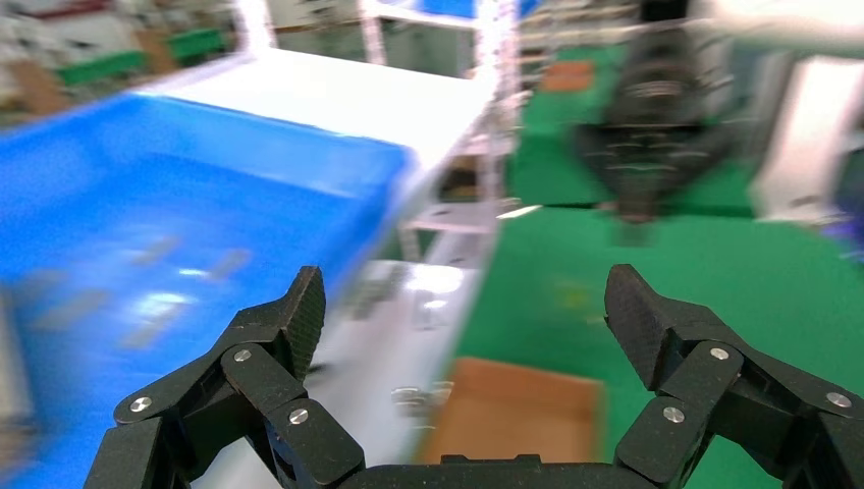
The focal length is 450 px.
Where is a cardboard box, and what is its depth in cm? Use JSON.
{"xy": [520, 414], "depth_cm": 55.9}
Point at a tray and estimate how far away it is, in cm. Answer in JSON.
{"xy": [153, 205], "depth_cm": 44.9}
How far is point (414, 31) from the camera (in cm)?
530.0
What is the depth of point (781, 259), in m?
0.747
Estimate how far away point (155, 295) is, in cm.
34.9
